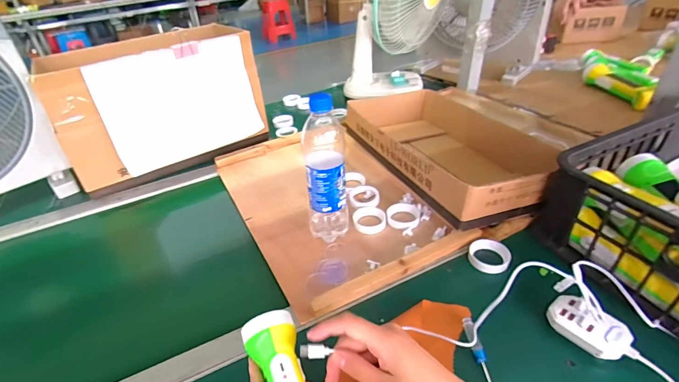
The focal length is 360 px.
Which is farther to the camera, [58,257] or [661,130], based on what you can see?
[58,257]

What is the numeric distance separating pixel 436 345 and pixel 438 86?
956 mm

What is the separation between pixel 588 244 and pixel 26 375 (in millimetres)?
1205

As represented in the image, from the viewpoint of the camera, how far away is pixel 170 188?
0.79m

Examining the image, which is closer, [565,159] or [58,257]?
[565,159]

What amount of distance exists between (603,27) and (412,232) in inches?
51.10

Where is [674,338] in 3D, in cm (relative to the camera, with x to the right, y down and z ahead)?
(37.7, 16.7, 43.3)

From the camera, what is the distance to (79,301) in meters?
0.85

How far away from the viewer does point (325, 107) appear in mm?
472

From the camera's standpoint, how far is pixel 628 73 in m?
1.02

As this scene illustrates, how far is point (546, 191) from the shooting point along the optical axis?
54.6 centimetres

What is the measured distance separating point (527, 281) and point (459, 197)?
0.15 m

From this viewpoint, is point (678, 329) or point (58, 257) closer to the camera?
point (678, 329)

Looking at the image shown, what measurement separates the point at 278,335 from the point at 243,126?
55.9cm

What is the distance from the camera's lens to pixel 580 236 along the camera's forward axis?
518 millimetres

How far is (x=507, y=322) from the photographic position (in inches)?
18.17

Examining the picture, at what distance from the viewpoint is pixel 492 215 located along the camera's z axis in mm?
538

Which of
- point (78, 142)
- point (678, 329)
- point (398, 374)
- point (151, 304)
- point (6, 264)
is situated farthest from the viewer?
point (151, 304)

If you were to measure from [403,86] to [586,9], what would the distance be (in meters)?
0.80

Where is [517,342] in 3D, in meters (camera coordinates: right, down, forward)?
(0.214, 0.184, 0.450)

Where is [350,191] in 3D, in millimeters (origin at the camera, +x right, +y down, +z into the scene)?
(19, 1, 666)

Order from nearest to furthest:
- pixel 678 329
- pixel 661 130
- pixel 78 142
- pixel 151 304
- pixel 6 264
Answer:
pixel 678 329
pixel 661 130
pixel 78 142
pixel 6 264
pixel 151 304

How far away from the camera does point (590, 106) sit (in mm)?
1018
